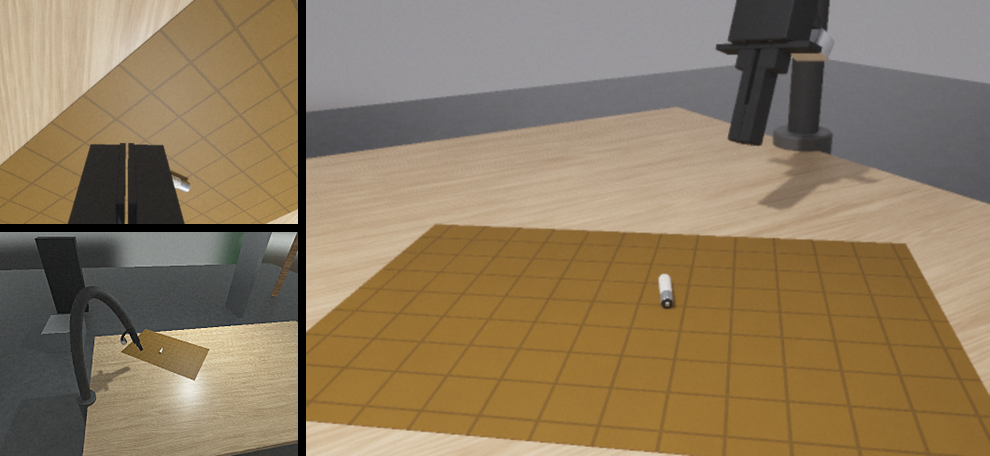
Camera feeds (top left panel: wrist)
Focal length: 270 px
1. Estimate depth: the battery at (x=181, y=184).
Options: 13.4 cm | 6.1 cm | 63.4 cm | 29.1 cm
29.1 cm
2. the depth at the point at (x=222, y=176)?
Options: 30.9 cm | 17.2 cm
30.9 cm
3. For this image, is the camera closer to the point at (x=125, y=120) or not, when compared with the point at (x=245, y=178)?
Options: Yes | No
Yes
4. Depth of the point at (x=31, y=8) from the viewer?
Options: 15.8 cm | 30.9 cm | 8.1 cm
15.8 cm
